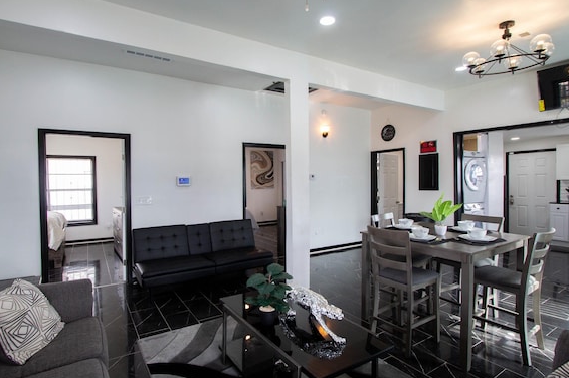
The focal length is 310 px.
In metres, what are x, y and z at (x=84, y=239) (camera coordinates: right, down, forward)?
(-4.84, 1.23, 7.35)

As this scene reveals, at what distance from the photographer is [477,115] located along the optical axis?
5552 mm

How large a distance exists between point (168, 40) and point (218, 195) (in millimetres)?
2549

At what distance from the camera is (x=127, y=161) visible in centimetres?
428

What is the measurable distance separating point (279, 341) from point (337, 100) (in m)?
5.22

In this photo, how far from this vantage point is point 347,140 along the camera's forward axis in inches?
267

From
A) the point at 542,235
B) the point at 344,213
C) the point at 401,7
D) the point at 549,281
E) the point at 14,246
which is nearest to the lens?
the point at 542,235

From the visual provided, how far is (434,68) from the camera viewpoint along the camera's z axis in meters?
4.81

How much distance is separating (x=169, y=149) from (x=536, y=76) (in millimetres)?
5645

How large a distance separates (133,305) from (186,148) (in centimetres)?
234

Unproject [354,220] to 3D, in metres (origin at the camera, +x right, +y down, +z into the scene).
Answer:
(1.52, 0.70, 6.93)

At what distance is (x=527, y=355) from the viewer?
8.05 ft

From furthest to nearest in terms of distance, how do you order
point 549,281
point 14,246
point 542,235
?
1. point 549,281
2. point 14,246
3. point 542,235

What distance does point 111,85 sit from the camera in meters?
4.19

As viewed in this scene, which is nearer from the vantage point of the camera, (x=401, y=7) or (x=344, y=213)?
(x=401, y=7)

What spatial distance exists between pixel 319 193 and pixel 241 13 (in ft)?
12.8

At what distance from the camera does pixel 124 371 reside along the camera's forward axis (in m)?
2.34

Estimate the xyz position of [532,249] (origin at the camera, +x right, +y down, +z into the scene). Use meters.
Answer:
(1.86, 0.46, 2.43)

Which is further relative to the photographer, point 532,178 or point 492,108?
point 532,178

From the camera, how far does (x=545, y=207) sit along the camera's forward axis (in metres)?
7.38

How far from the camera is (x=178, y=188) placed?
15.5 ft

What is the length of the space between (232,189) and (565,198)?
7114 millimetres

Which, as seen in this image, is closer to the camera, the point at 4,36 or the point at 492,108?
the point at 4,36
